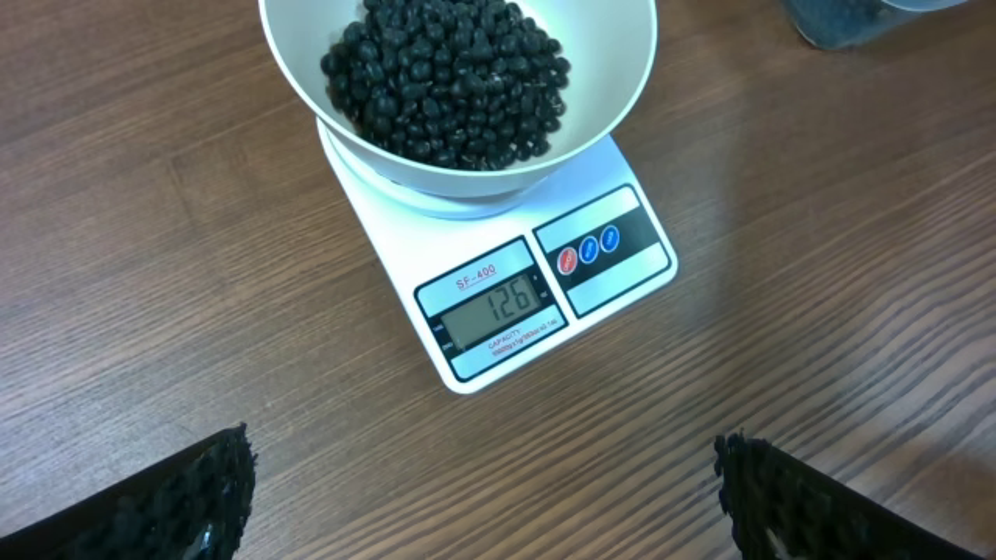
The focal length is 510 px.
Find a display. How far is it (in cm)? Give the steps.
Pixel: (509, 301)
Edges: (450, 333), (532, 289)
Apparent size = sqrt((532 - 450)^2 + (333 - 289)^2) = 93 px
Physical size ≈ 5.0 cm
Depth = focal length * physical size / apparent size = 510 * 5.0 / 93 = 27.4 cm
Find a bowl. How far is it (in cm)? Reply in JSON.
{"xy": [603, 30], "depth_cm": 25.7}
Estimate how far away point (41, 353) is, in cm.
24.9
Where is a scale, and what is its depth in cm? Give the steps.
Pixel: (517, 266)
Edges: (383, 263), (613, 142)
Apparent size = sqrt((613 - 383)^2 + (263 - 142)^2) = 260 px
Physical size ≈ 15.0 cm
Depth = focal length * physical size / apparent size = 510 * 15.0 / 260 = 29.4 cm
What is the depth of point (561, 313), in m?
0.277
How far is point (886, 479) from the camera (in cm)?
30.2
